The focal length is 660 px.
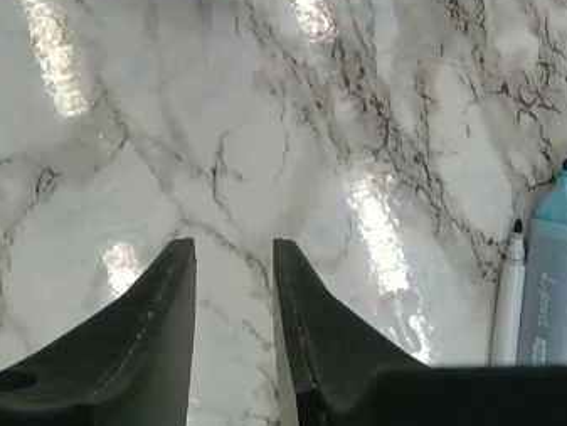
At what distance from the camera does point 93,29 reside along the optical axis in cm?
25.7

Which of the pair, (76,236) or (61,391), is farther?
(76,236)

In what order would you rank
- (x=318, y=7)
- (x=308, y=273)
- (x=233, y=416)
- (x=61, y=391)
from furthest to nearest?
1. (x=233, y=416)
2. (x=318, y=7)
3. (x=308, y=273)
4. (x=61, y=391)

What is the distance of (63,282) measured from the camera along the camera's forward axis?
0.883 feet

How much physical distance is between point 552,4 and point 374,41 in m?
0.072

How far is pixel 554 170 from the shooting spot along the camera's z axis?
267 millimetres

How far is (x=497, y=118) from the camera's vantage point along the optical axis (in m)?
0.264

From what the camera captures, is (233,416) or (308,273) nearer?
(308,273)

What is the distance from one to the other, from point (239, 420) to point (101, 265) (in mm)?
85

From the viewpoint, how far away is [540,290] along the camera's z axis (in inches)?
10.22

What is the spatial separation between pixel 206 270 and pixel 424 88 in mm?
114

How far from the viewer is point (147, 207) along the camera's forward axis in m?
0.266

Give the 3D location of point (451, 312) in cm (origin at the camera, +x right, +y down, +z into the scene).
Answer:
(6.8, 4.0, 27.4)

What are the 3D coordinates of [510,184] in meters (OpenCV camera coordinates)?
(0.091, -0.012, 0.267)

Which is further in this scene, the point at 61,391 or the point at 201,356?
the point at 201,356

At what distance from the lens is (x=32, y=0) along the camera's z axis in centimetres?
25.5

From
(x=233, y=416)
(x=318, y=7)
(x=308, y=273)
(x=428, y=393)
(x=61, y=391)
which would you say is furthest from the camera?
(x=233, y=416)

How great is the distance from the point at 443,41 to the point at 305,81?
0.057 meters

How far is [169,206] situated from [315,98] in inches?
2.87

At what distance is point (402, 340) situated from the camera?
0.901 feet

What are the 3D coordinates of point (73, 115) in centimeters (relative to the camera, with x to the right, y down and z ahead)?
(-8.5, -3.9, 26.1)

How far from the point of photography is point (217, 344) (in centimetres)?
27.4

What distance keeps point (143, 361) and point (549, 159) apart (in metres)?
0.221
